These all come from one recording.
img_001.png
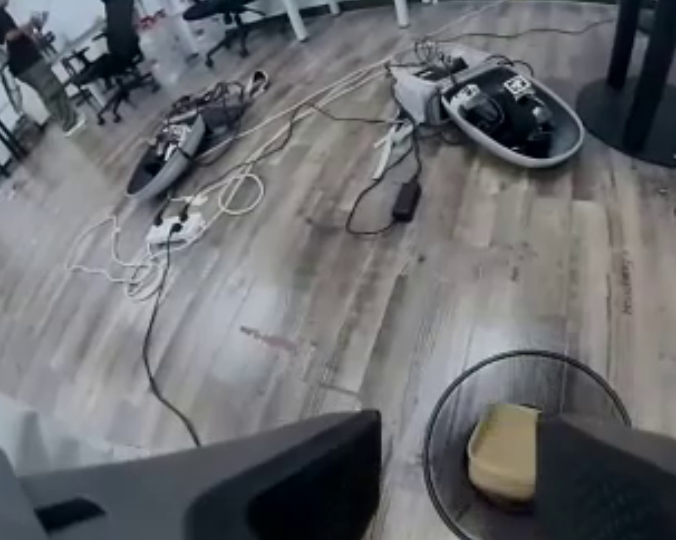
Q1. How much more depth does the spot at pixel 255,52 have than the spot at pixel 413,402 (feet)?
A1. 5.2ft

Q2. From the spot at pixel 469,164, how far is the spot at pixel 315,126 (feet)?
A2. 2.2ft

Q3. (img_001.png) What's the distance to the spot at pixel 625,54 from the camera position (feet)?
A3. 2.4ft

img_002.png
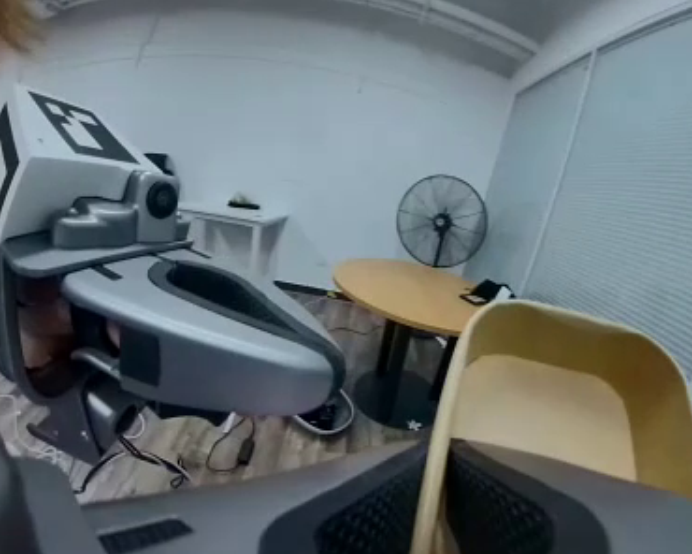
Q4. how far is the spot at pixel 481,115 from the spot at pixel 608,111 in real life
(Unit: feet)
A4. 5.2ft

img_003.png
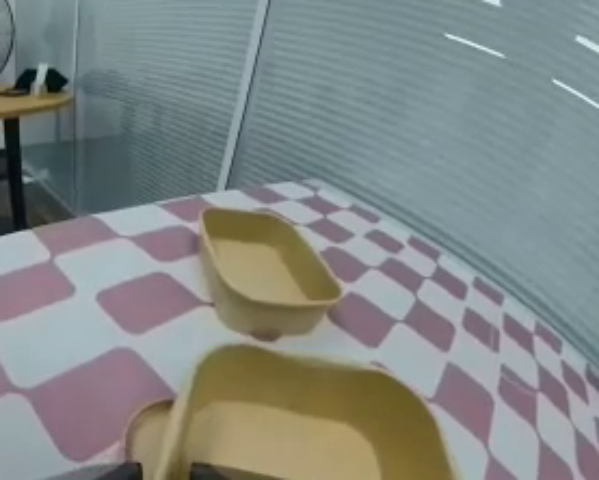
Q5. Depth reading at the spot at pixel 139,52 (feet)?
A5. 3.5ft

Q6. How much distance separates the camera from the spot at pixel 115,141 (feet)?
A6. 4.1ft

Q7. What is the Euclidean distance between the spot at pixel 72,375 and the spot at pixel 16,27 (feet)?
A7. 9.1ft

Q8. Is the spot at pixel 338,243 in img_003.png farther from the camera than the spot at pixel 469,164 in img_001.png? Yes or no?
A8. no

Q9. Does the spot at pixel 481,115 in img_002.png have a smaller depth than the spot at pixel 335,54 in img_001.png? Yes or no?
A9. no

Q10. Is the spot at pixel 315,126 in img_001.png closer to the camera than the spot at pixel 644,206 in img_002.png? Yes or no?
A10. no

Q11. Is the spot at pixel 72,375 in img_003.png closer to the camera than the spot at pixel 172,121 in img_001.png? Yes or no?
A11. yes

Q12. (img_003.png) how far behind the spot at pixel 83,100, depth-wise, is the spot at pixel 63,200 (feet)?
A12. 1.2ft

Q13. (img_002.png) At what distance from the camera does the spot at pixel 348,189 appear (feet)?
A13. 8.7ft

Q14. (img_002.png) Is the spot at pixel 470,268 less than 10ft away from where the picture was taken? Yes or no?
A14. yes

